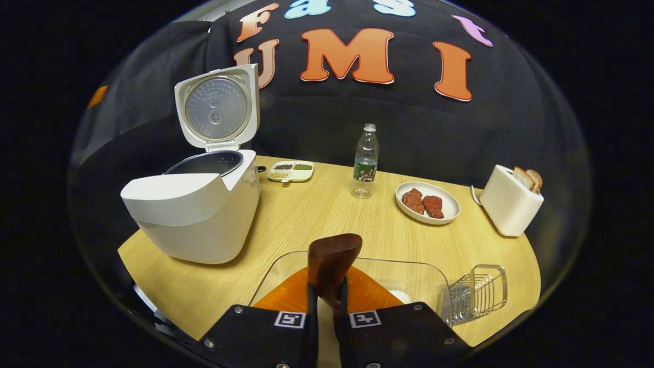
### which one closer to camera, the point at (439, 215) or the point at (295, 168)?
The point at (439, 215)

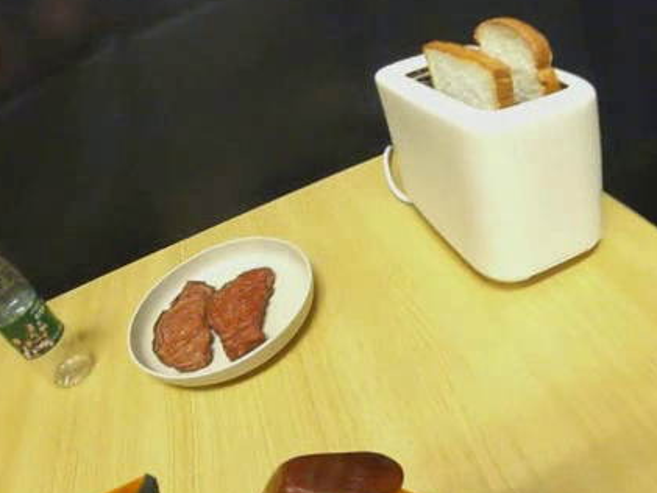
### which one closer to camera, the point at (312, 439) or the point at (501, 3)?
The point at (312, 439)

